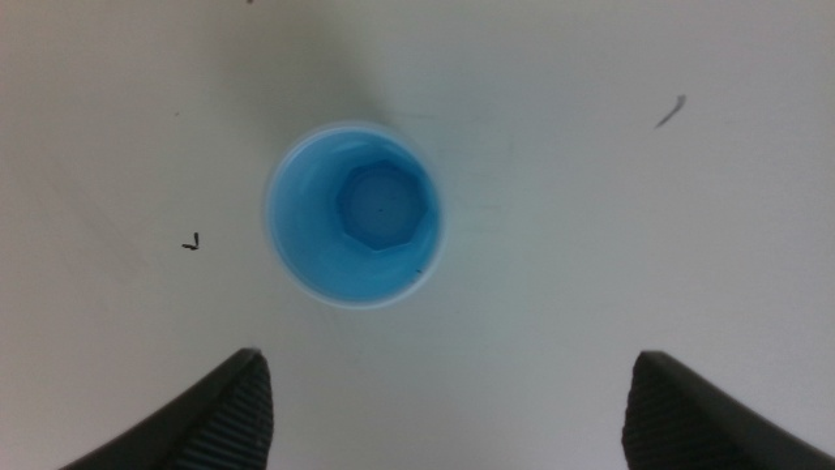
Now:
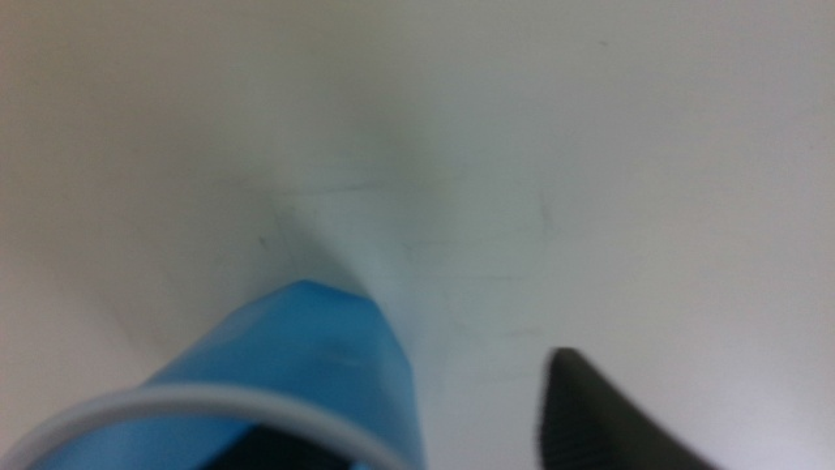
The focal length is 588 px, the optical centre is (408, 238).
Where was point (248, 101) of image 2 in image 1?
[387, 70]
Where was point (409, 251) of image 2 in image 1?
[444, 155]
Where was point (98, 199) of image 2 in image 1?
[305, 101]
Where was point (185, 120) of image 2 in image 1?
[356, 73]
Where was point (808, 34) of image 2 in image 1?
[645, 89]
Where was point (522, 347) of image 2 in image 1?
[489, 215]
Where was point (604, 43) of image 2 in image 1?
[552, 76]
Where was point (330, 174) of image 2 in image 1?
[416, 110]
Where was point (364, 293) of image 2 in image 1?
[418, 171]
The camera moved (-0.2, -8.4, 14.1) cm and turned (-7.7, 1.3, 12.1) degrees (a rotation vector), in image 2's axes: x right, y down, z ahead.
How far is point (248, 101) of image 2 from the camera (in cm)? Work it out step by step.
Same point in image 1: (387, 70)
Lens distortion: small
Corrected for the turn = (387, 70) rotated by (7.7, -1.3, -12.1) degrees = (327, -9)
Shift in y = -9 - 101 = -110 px
Pixels from centre = -9 - 238 = -247 px
Depth = (focal length × move down - pixels from centre × move ahead) / shift = (588 × (-8.4) - (-247) × 14.1) / (-110) = (-4939.2 - (-3482.7)) / (-110) = -1456.5 / (-110) = 13.2 cm
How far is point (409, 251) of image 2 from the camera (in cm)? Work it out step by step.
Same point in image 1: (444, 155)
Lens distortion: small
Corrected for the turn = (444, 155) rotated by (7.7, -1.3, -12.1) degrees = (404, 69)
Shift in y = 69 - 251 = -182 px
Pixels from centre = 69 - 238 = -169 px
Depth = (focal length × move down - pixels from centre × move ahead) / shift = (588 × (-8.4) - (-169) × 14.1) / (-182) = (-4939.2 - (-2382.9)) / (-182) = -2556.3 / (-182) = 14.0 cm
